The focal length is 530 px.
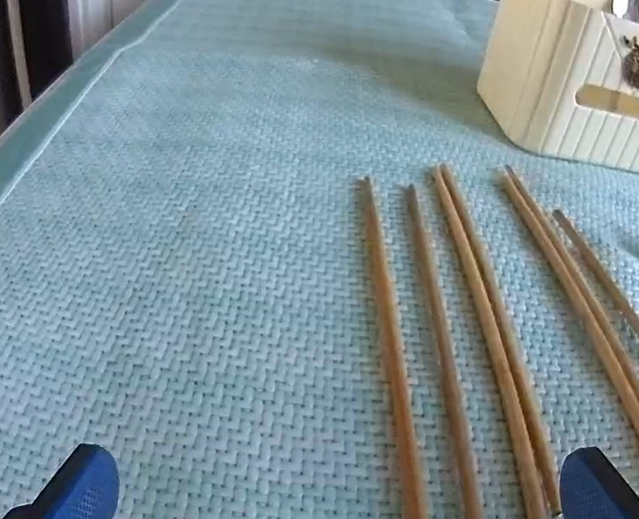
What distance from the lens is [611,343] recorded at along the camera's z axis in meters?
0.23

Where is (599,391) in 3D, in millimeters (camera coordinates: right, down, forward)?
(128, 58, 214)

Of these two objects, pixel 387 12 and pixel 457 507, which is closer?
pixel 457 507

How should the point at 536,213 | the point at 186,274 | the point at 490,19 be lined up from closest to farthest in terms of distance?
1. the point at 186,274
2. the point at 536,213
3. the point at 490,19

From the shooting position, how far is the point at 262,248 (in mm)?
265

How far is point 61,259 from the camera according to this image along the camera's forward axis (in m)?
0.24

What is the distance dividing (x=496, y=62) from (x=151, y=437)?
1.275ft

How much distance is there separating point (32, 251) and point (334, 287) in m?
0.16

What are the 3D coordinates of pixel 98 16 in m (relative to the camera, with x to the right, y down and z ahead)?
(-0.377, -0.420, 0.788)

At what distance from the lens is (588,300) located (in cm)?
25.4

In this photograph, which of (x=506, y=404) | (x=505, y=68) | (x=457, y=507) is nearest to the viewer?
(x=457, y=507)

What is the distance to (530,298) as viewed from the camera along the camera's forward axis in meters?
0.26

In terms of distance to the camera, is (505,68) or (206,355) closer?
(206,355)

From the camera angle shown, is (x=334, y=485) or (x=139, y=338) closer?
(x=334, y=485)

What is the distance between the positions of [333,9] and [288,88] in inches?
10.39

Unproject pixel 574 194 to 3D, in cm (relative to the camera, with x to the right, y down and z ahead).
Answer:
(17.7, -4.7, 34.0)

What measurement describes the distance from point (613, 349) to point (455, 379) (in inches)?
3.60

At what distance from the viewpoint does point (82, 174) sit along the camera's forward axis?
0.30 m

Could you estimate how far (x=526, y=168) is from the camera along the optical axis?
1.188 ft

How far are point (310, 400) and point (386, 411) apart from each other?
3.0cm

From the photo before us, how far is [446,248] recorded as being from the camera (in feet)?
0.92

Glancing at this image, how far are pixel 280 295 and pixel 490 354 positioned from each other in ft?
0.32

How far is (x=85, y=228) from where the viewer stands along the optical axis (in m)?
0.26
